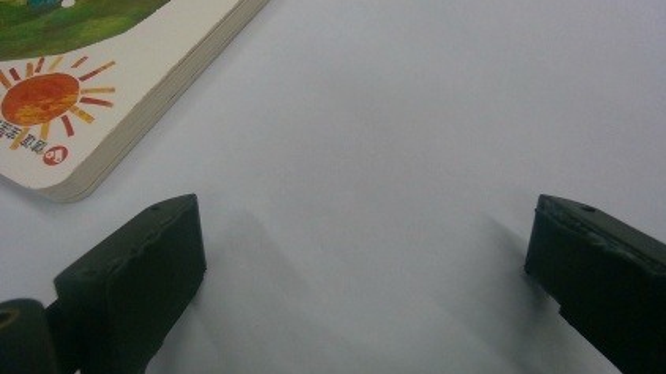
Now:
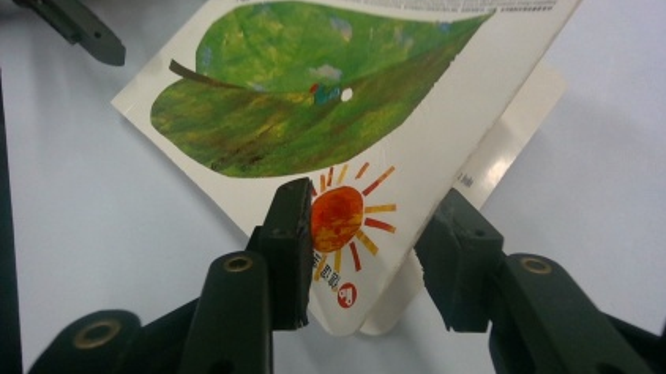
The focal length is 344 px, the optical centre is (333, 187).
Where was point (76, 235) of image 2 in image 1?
out of view
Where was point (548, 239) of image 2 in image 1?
[346, 81]
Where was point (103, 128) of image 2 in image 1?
out of view
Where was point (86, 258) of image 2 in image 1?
out of view
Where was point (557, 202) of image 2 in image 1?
[349, 49]
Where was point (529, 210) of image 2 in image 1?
[324, 62]
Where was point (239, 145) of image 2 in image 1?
out of view
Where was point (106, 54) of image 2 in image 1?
out of view
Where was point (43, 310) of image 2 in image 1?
out of view
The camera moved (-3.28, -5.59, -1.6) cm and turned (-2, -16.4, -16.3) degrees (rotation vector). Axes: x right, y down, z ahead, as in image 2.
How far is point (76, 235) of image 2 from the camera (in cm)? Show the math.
Same point in image 1: out of view, so can't triangulate
Depth ≈ 16.2 cm
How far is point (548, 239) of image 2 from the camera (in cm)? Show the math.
Same point in image 1: (346, 81)
Lens distortion: small
Corrected for the turn = (346, 81) rotated by (2, 16.4, 16.3) degrees = (482, 83)
Disparity in y = 83 - 239 = -156 px
Pixels from centre = 83 - 187 = -104 px
Depth = (focal length · move down - pixels from centre · move ahead) / disparity = (344 · (-5.59) - (-104) · (-1.6)) / (-156) = (-1922.96 - 166.4) / (-156) = -2089.36 / (-156) = 13.4 cm
